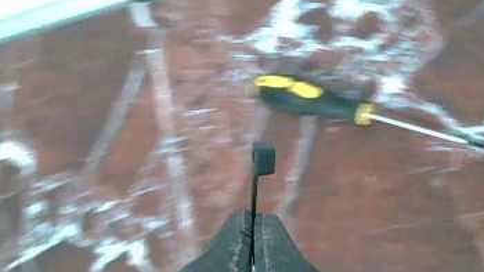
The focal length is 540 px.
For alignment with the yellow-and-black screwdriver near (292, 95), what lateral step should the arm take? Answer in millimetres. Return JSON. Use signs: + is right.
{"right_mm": 28}
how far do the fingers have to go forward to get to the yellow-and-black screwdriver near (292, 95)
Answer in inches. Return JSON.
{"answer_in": 7.1}
